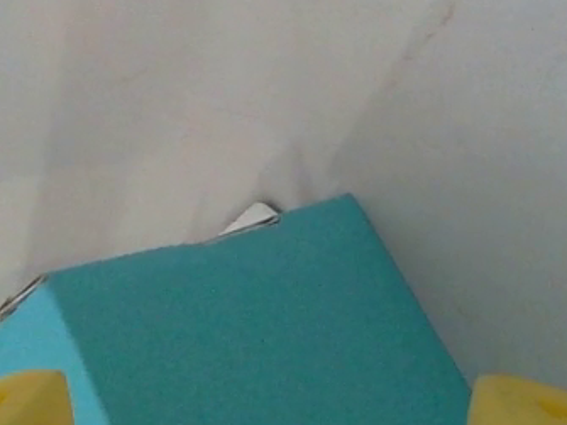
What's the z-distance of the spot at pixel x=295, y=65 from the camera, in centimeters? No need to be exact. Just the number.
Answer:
25
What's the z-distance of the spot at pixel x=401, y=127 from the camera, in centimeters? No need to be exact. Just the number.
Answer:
23
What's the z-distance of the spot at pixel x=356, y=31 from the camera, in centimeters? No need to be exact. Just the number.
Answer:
23
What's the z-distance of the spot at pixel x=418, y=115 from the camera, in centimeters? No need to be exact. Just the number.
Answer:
22
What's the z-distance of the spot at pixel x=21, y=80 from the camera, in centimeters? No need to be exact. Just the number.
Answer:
41
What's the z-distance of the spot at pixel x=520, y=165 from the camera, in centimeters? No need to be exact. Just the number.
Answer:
20
